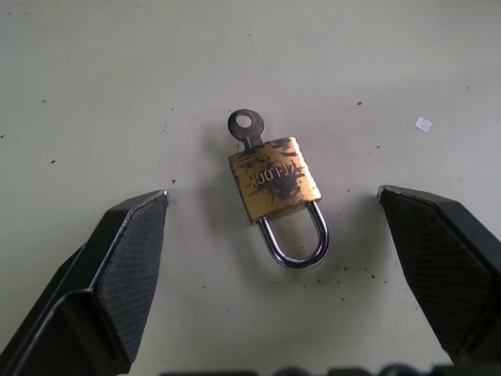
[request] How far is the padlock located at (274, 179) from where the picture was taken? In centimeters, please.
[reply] 9.7cm.
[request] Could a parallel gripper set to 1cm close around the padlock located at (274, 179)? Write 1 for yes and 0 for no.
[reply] 0
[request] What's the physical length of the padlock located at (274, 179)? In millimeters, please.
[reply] around 59mm
